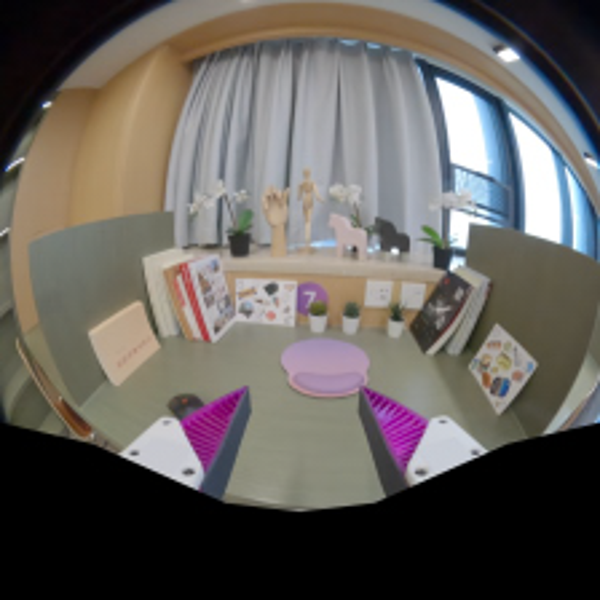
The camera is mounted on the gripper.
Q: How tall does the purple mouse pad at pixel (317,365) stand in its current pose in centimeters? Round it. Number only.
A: 2
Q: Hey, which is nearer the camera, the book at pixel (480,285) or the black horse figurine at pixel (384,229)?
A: book
